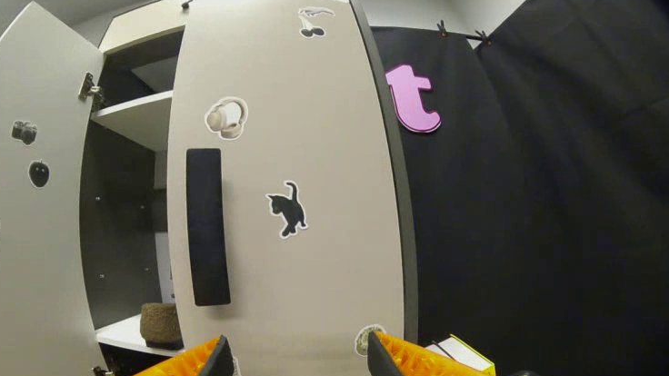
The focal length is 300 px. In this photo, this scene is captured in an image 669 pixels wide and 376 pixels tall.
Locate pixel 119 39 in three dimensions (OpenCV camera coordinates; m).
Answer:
(-0.430, -0.369, 0.405)

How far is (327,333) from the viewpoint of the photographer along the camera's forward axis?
29.7 cm

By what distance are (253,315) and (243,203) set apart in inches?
5.72

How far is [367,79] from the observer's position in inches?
14.85

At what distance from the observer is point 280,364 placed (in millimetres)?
280

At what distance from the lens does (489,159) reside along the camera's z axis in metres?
0.859

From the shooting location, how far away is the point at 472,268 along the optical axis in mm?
769

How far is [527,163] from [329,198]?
2.793ft

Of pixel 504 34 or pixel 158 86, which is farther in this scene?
pixel 504 34

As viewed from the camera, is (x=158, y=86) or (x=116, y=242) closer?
(x=116, y=242)

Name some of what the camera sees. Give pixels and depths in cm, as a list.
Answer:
- shoe cabinet [137,121]: 45.6 cm

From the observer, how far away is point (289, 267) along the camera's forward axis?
12.03 inches

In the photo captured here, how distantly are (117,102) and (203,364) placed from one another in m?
0.610

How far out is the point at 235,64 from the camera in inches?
13.66

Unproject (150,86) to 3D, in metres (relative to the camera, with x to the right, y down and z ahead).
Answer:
(-0.457, -0.305, 0.591)

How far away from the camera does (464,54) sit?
0.980 meters

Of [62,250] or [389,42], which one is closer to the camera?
[62,250]

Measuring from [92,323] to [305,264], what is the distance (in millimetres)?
394
